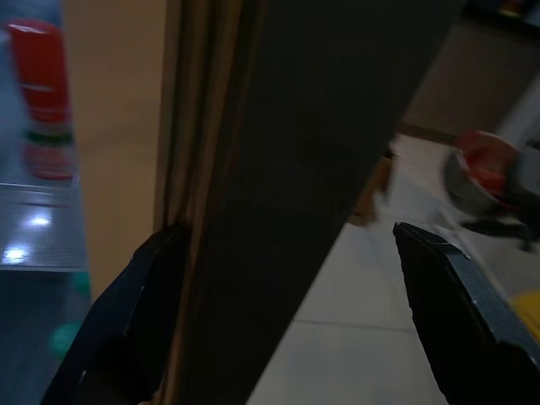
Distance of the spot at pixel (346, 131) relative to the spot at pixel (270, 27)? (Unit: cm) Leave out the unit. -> 2.9
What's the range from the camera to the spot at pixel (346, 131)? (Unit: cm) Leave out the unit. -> 8.2
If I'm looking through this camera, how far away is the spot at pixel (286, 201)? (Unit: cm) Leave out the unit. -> 8.9
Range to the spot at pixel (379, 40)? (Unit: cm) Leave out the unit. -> 7.1
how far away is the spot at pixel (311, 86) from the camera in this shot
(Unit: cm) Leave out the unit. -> 7.4
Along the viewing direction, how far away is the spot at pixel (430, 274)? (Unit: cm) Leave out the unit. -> 8.2
